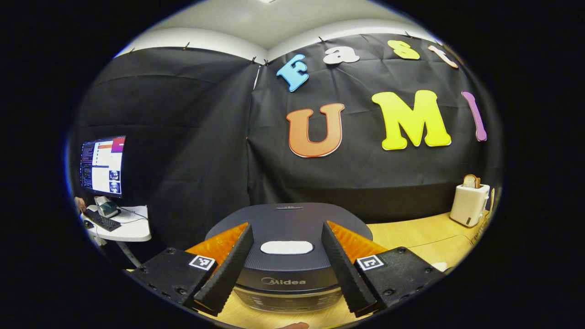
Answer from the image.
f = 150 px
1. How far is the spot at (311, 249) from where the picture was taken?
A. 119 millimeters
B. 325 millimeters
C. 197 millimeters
A. 119 millimeters
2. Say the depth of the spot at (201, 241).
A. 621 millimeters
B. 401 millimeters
A. 621 millimeters
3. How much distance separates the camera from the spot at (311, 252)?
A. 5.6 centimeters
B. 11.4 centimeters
B. 11.4 centimeters
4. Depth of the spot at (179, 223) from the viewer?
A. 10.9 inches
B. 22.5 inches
B. 22.5 inches
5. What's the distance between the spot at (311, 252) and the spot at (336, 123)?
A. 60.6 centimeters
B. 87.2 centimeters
A. 60.6 centimeters
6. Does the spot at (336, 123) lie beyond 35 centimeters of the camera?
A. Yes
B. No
A. Yes
